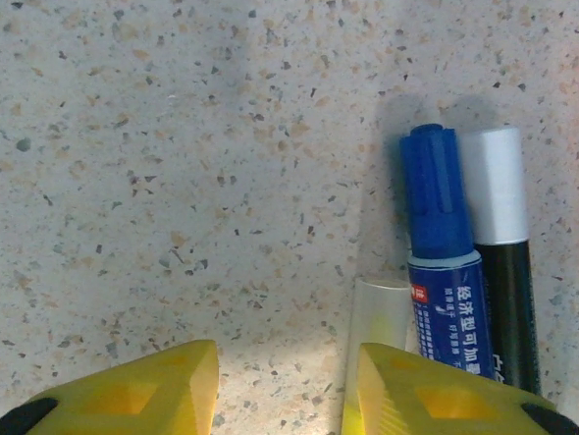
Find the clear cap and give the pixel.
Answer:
(380, 311)

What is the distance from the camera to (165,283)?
102mm

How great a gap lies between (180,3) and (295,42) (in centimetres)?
3.2

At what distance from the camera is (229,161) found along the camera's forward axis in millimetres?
103

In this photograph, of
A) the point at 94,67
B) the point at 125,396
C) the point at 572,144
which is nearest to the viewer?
the point at 125,396

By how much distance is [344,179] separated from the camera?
109 mm

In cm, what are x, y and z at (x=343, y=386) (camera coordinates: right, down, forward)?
(1.6, 5.0, 11.2)

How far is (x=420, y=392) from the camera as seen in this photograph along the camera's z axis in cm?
6.8

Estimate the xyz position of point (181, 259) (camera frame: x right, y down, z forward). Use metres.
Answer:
(-0.029, 0.011, 0.102)

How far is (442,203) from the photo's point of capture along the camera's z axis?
0.098m

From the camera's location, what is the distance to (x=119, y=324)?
0.100 m

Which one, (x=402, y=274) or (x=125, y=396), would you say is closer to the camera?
(x=125, y=396)

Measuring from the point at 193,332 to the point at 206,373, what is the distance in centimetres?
2.3

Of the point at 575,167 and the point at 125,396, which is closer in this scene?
the point at 125,396

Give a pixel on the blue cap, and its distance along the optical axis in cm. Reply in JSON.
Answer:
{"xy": [439, 198], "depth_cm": 9.8}

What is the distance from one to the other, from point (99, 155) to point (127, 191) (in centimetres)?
1.1

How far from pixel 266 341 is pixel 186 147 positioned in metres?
0.058

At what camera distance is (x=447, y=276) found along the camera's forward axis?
97 millimetres

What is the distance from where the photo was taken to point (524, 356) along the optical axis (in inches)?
4.19
